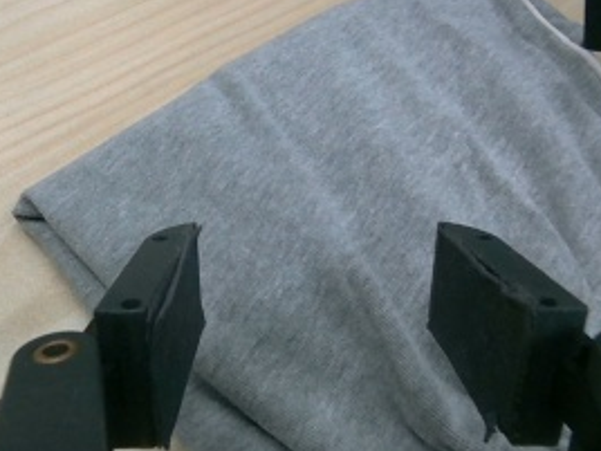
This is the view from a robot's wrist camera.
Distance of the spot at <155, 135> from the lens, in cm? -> 15.3 cm.
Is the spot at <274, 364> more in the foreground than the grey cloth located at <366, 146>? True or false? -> True.
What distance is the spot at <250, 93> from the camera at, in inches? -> 6.5 in.
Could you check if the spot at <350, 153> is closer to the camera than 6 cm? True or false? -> False.
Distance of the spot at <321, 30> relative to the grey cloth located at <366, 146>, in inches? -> 2.2 in.
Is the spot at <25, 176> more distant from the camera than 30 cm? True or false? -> False.
